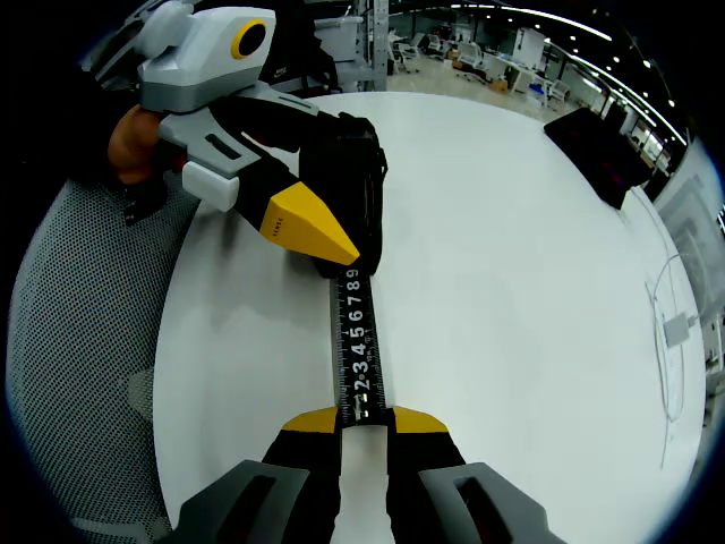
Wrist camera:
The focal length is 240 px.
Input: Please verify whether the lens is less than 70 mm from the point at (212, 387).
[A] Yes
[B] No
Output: B
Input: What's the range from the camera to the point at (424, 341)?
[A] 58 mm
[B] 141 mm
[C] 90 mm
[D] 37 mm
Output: B
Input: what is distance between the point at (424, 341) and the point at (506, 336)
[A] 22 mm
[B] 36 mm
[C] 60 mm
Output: C
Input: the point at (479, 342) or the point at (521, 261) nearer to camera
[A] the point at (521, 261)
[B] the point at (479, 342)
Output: B
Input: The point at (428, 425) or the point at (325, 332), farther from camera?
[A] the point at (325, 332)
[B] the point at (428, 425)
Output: A
